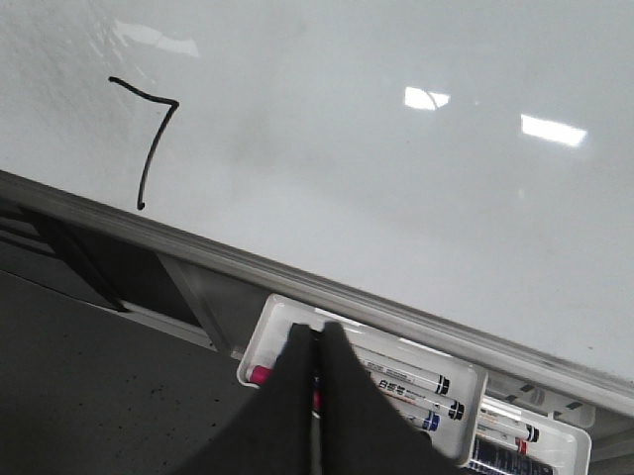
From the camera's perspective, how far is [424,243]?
26.9cm

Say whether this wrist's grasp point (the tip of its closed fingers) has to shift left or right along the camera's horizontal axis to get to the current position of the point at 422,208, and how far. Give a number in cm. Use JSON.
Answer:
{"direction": "right", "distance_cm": 5.5}

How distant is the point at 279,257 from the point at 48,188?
0.167 m

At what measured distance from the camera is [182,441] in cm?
102.9

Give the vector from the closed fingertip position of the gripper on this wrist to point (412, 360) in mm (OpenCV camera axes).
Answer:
(79, 84, 305)

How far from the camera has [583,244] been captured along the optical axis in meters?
0.246

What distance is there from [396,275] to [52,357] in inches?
43.78

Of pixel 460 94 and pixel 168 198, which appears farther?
pixel 168 198

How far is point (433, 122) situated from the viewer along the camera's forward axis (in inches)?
9.75

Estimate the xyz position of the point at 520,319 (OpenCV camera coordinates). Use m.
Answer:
(0.110, 0.050, 0.268)

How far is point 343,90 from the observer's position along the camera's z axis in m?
0.255

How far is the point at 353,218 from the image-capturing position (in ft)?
0.907

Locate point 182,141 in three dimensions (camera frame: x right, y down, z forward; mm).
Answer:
(-83, -52, 291)

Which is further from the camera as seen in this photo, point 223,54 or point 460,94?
point 223,54

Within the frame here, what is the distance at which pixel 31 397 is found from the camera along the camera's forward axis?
3.568 feet

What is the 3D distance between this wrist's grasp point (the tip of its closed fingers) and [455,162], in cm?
16.4

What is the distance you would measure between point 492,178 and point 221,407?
96.7 centimetres

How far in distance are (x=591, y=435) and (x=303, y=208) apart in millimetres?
383

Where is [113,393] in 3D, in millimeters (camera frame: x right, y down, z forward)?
(-460, 369, 1086)

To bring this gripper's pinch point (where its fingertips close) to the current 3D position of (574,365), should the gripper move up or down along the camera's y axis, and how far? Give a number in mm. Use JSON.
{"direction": "down", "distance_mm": 44}

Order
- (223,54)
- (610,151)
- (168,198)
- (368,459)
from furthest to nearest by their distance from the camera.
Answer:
1. (168,198)
2. (223,54)
3. (610,151)
4. (368,459)

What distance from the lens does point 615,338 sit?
25.6 cm

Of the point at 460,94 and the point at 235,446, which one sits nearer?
the point at 235,446

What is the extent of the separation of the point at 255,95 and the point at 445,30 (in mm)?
105

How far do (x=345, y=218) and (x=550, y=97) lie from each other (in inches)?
4.69

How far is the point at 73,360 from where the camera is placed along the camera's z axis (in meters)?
1.125

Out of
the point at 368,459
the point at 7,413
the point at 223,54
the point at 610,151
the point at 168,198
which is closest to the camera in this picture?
the point at 368,459
